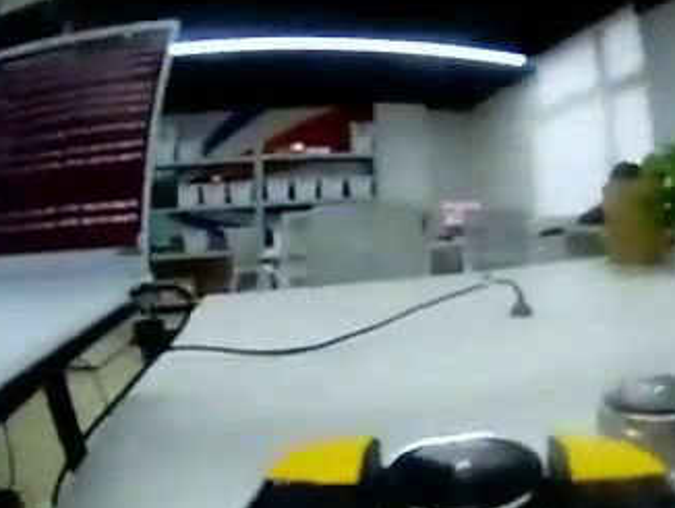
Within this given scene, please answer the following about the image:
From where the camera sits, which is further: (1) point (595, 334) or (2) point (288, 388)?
(1) point (595, 334)

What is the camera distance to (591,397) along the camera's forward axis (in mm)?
297

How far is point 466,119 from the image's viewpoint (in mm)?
5549

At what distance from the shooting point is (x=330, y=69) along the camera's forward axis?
485.4cm

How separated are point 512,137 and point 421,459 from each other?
205.31 inches

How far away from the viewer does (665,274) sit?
0.824 m

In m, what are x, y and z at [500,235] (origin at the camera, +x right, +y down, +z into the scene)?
(1.110, -0.129, 2.809)

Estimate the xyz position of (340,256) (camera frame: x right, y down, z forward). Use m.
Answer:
(0.012, 0.008, 1.715)

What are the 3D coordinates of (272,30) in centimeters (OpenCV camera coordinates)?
(-69.9, -195.3, 349.3)

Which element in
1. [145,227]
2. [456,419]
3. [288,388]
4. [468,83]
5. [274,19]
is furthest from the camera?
[468,83]

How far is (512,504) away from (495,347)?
429mm

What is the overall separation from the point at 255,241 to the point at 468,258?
2.181 meters

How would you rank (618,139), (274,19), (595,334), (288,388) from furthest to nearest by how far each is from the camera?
(274,19)
(618,139)
(595,334)
(288,388)

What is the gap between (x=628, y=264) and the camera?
103.5 centimetres

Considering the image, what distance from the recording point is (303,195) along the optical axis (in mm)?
5229

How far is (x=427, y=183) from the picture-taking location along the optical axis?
539.0 centimetres

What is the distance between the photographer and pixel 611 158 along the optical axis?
121.24 inches

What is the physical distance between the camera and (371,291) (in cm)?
100.7

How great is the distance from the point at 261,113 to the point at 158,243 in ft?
8.078

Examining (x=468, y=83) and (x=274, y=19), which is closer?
(x=274, y=19)

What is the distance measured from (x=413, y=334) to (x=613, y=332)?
10.70 inches

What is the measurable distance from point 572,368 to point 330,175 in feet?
16.664
